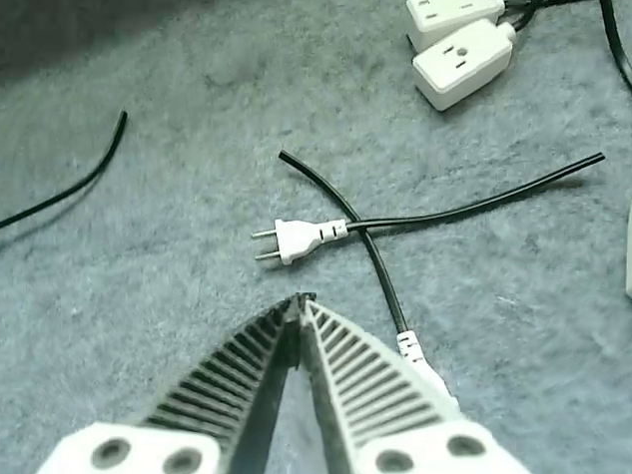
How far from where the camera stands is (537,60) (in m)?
0.26

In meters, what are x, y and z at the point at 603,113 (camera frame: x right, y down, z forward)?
(0.150, -0.065, 0.236)

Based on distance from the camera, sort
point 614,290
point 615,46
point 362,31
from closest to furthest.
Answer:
point 614,290, point 615,46, point 362,31

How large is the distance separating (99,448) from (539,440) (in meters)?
0.18

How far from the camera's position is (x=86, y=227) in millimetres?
295

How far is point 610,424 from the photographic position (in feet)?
0.61

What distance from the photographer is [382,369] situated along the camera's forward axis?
9.5cm

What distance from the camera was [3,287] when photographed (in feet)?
0.97

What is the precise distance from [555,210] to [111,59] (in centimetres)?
32.7

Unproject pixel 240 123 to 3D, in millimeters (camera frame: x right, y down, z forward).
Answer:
(-50, -74, 294)

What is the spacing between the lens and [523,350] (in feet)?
0.67

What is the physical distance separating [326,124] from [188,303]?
0.14 metres

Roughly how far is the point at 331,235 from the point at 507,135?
109mm

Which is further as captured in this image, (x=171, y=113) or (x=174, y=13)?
(x=174, y=13)

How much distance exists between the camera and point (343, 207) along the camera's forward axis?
251mm

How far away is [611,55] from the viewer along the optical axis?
0.25 m

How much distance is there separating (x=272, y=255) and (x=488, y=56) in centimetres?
15.8

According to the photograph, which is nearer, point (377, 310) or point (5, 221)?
point (377, 310)

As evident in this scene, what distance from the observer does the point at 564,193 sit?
22.6cm

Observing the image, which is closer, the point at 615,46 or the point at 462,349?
the point at 462,349

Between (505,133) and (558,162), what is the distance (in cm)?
3.1

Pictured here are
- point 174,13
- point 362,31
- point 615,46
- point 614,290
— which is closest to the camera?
point 614,290

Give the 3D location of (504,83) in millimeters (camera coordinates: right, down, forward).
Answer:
(107, -87, 256)
